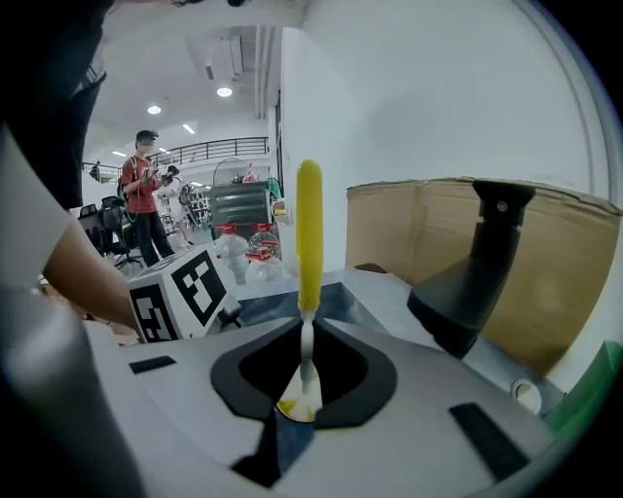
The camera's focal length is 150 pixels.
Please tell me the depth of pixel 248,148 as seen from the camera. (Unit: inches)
roughly 176.7 in
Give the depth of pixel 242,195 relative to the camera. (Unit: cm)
roughly 106.9 cm
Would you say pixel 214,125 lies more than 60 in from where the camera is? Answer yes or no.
yes
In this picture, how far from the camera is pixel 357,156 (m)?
roughly 0.448 m
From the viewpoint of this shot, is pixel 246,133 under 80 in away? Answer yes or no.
no
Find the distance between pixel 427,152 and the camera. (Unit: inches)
roughly 8.9 in
